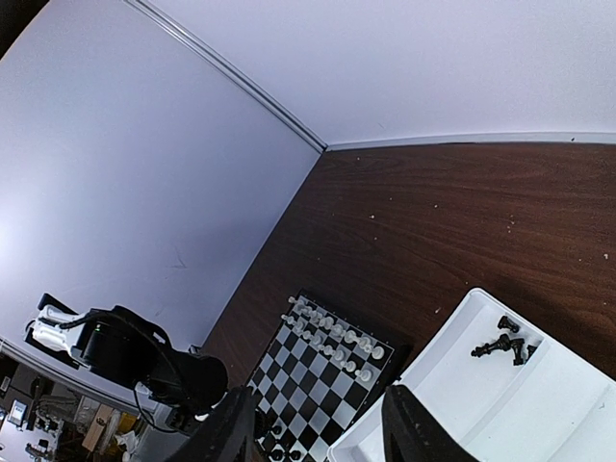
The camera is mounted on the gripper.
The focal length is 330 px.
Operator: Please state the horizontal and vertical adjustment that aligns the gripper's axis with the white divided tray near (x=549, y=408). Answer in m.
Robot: The gripper should go 0.224m right and 0.160m down.
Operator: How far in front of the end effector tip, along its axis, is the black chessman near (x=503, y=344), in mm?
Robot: About 156mm, forward only.
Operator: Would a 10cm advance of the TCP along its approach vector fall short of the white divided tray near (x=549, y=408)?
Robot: nope
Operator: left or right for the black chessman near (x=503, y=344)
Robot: The black chessman near (x=503, y=344)? right.
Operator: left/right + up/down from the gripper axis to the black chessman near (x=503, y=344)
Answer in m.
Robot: The gripper should go 0.200m right and 0.142m down.
